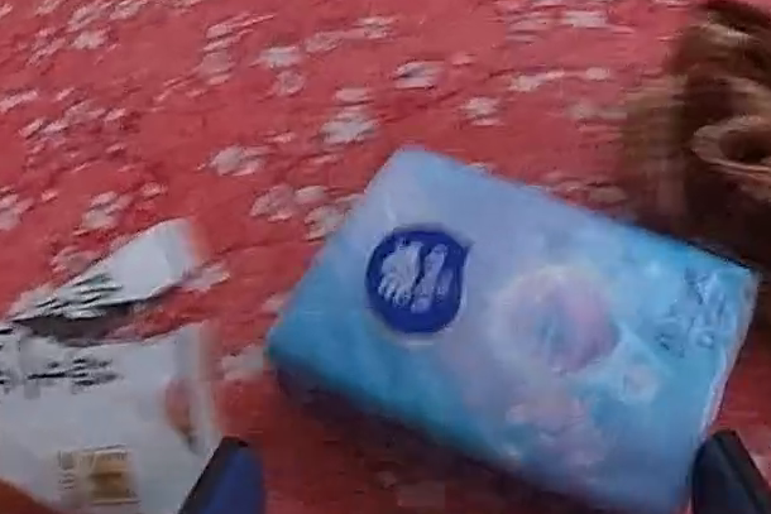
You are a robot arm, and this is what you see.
Assuming x increases rightward, does the blue tissue pack have a larger x-coordinate than the image's centre pixel?
Answer: yes
Would panning the wrist camera slightly right bring the blue tissue pack nearer the image centre?
Answer: yes
